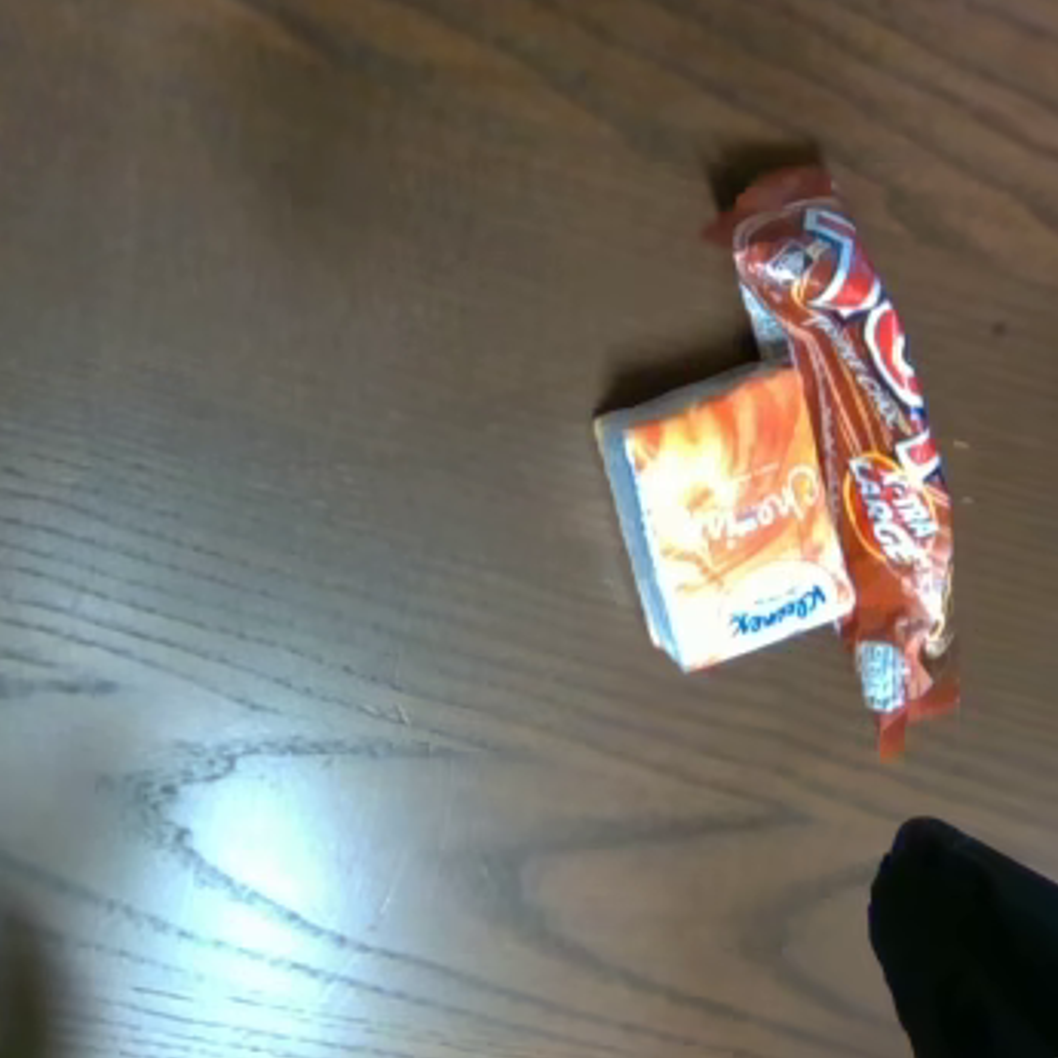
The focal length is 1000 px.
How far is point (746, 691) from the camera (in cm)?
30.9
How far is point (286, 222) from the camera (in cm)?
26.4
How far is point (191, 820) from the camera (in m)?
0.298
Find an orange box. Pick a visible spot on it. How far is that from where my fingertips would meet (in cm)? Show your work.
Where the fingertips would meet: at (387, 872), depth ≈ 9.5 cm
Orange box: at (706, 452), depth ≈ 25.9 cm
Ahead = object depth − fingertip depth = 25.9 − 9.5 = 16.4 cm
Right of the fingertips ≈ 8.1 cm
Down from the fingertips ≈ -5.1 cm
Straight-line distance = √(ahead² + right² + down²) = √(16.4² + 8.1² + (-5.1)²) = 19.0 cm
